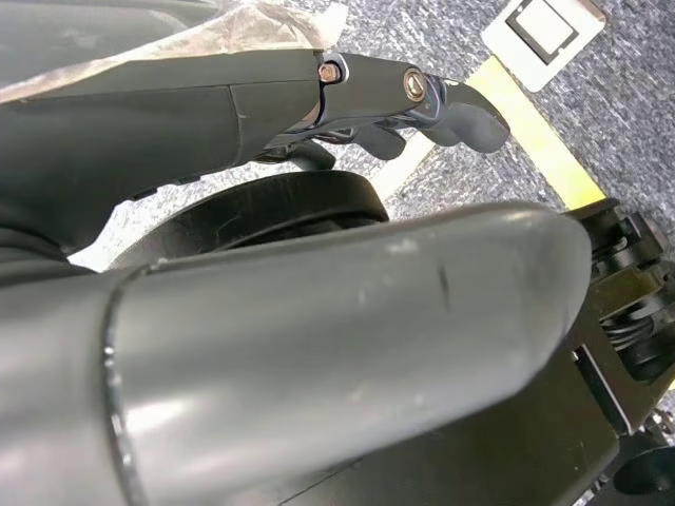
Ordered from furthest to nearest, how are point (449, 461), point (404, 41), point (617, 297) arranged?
point (404, 41) > point (617, 297) > point (449, 461)

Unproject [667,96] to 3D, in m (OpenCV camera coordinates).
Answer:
(0.372, -0.177, 0.487)

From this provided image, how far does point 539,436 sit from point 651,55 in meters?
0.54

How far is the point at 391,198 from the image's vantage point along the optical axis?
707 millimetres

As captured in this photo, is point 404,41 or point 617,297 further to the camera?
point 404,41

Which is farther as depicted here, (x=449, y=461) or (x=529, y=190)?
(x=529, y=190)

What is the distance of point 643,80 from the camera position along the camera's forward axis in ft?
1.64

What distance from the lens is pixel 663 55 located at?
48.5 cm

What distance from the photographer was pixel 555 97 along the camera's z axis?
557 millimetres

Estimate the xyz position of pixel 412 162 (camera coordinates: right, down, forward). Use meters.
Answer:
(0.113, -0.135, 0.678)

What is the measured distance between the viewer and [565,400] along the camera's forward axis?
14.8cm

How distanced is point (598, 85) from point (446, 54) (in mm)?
209

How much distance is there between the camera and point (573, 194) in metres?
0.55

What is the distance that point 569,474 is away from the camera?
0.448 ft

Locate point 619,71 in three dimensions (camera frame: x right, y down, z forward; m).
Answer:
(0.332, -0.215, 0.512)

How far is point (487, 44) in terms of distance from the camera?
600 millimetres

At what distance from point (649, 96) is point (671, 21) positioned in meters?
0.08

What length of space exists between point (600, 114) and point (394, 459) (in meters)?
0.55

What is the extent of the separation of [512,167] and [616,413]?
0.49 metres

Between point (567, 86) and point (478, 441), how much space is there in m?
0.55

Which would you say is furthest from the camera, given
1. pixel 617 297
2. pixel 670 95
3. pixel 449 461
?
pixel 670 95

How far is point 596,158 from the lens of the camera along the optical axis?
534mm
